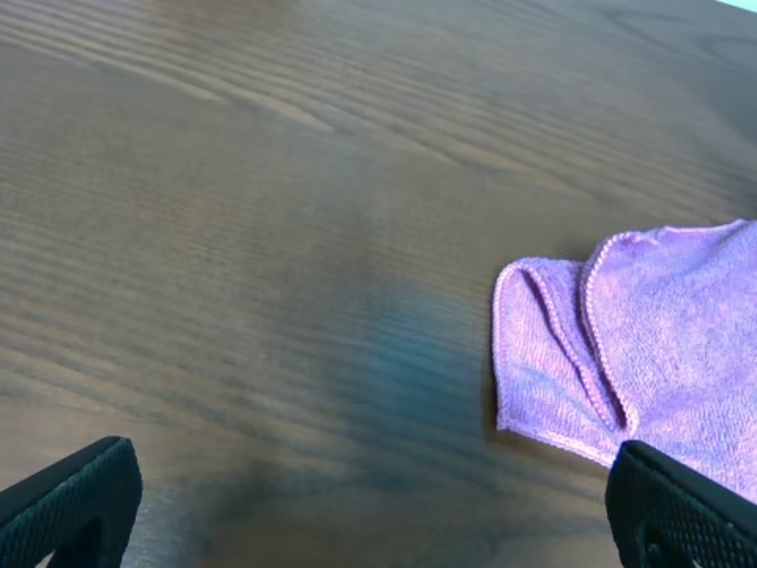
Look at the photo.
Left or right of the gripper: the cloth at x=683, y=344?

right

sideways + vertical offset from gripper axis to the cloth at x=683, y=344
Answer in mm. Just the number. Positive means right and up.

158, -67

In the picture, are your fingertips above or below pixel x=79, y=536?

above

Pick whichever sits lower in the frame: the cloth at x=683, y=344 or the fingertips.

the fingertips

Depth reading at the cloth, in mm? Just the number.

255

